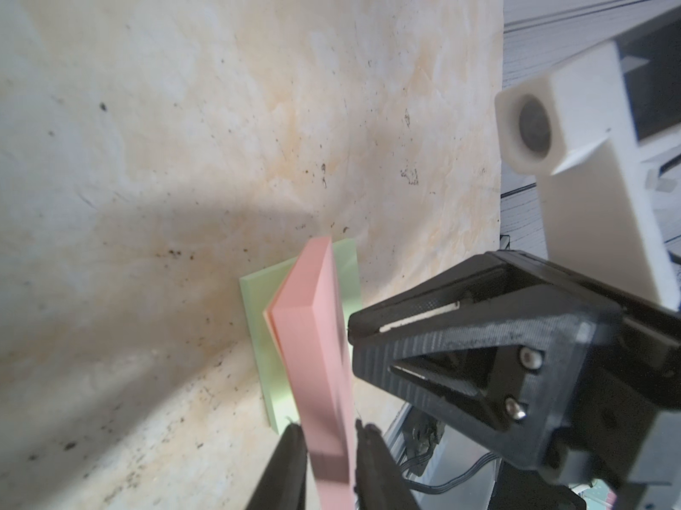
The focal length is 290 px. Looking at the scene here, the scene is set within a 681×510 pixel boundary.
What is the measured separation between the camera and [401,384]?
109 millimetres

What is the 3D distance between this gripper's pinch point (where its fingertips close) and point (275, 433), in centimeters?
6.0

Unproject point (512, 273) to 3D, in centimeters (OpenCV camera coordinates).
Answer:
(7.4, 0.8, 12.9)

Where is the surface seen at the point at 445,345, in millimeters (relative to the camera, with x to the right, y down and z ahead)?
(36, 30, 102)

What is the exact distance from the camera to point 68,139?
72 mm

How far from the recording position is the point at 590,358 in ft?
0.305

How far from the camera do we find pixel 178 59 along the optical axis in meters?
0.092

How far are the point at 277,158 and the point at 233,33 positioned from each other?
43 millimetres

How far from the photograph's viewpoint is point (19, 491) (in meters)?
0.067

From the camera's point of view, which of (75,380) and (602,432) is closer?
(75,380)

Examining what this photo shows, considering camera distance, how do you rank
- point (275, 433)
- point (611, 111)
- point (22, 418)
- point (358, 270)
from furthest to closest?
1. point (358, 270)
2. point (275, 433)
3. point (611, 111)
4. point (22, 418)

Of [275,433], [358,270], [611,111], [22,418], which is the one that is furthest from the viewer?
[358,270]

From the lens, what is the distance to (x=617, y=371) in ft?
0.308

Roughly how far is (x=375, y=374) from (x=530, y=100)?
104mm

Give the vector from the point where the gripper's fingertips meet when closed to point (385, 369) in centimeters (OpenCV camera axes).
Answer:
(2.3, -1.4, 1.5)

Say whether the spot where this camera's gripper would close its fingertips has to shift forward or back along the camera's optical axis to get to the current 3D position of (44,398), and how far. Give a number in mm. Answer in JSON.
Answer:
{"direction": "back", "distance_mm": 22}

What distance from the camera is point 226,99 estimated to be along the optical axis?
0.106m

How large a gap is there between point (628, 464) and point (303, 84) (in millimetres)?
175

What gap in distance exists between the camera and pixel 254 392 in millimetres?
125

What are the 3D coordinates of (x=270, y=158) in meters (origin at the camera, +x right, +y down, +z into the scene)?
(-0.031, -0.038, 0.124)

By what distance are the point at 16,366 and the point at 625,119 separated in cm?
17.6

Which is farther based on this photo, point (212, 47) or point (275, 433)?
point (275, 433)

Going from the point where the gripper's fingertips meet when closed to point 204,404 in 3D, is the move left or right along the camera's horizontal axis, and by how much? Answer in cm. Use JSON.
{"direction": "left", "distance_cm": 4.8}

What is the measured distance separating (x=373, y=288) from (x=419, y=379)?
3.58 inches

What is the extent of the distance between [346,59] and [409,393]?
0.158 meters

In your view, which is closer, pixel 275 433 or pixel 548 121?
pixel 548 121

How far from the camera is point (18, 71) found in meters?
0.065
